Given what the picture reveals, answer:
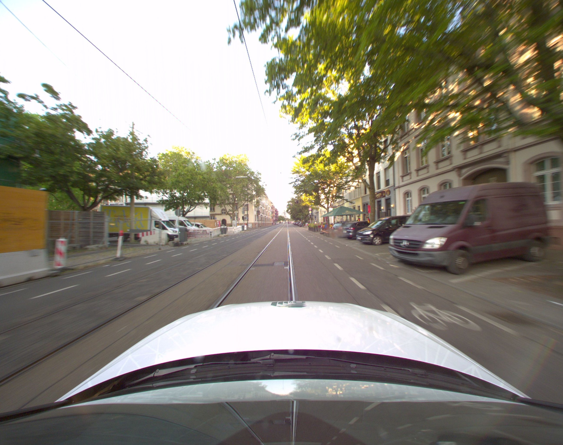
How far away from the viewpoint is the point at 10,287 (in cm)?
640

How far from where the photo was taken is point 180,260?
9594 mm

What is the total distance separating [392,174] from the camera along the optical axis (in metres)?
21.0

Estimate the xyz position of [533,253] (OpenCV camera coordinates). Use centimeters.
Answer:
(796, 102, 676)

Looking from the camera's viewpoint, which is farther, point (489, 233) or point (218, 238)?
point (218, 238)

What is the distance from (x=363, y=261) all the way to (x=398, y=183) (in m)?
14.9

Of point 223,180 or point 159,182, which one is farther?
point 223,180

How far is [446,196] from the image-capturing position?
685 centimetres

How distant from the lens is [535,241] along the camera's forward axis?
677 centimetres

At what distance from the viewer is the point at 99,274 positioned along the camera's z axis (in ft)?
24.6

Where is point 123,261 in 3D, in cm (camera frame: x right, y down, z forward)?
(-801, 196, 1043)

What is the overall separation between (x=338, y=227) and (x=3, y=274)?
18261 millimetres

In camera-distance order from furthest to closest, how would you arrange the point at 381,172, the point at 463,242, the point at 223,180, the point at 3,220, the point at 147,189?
the point at 223,180 → the point at 381,172 → the point at 147,189 → the point at 3,220 → the point at 463,242

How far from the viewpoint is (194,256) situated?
1070 cm

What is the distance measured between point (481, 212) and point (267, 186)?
55.4 metres

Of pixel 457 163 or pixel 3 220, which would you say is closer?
pixel 3 220

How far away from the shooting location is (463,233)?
5945 millimetres

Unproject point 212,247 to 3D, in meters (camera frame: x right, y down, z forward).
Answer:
(-5.03, 1.79, 14.61)

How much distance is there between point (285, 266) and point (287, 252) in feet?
10.5

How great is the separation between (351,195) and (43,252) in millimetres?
33588

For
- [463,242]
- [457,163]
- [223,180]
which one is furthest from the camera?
[223,180]

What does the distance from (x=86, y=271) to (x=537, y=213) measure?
1613cm

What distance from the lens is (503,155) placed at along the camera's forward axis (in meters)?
10.00
